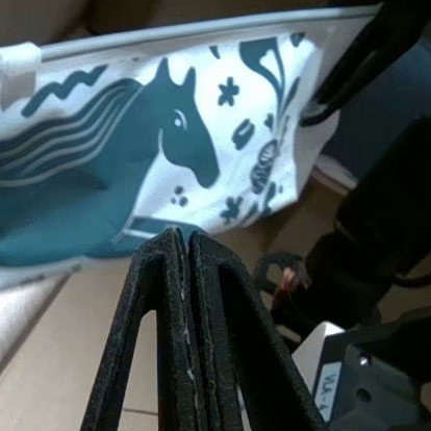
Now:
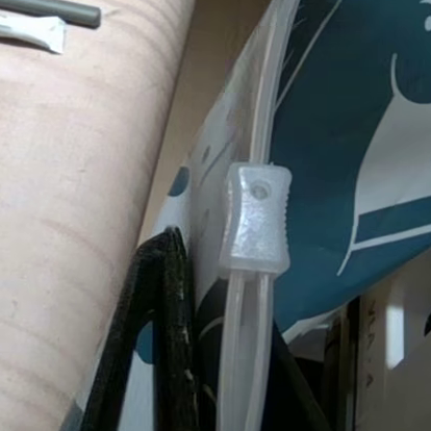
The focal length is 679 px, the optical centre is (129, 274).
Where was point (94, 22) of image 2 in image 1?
hidden
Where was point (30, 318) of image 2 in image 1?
out of view
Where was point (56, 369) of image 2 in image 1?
out of view
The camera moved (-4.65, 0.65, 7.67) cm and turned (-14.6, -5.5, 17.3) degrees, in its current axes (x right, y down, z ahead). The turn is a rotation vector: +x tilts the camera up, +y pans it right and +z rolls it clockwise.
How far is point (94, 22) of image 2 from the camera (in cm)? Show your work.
Same point in image 1: hidden, so can't triangulate
Depth: about 36.8 cm
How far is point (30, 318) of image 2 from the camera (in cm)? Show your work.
Same point in image 1: out of view, so can't triangulate
Depth: about 28.3 cm
